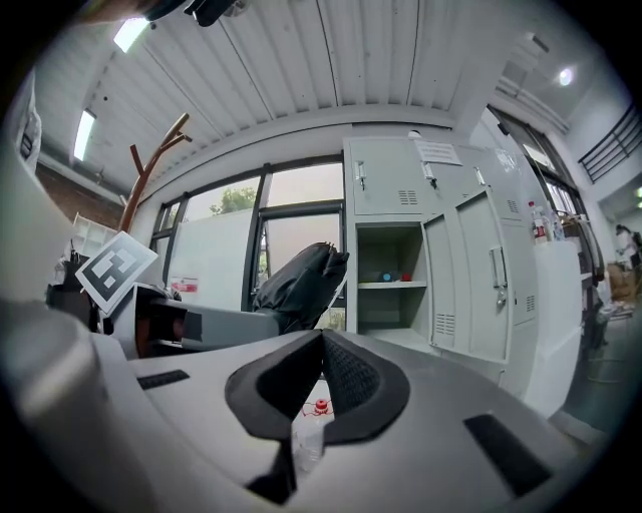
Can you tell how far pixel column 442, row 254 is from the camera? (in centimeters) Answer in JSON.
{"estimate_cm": 40.4}
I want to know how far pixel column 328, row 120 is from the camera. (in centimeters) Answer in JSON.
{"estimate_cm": 123.7}
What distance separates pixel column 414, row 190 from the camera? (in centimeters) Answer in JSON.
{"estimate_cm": 51.5}
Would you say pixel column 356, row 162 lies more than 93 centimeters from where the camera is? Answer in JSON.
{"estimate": false}
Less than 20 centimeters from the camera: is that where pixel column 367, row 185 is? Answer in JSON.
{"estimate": false}
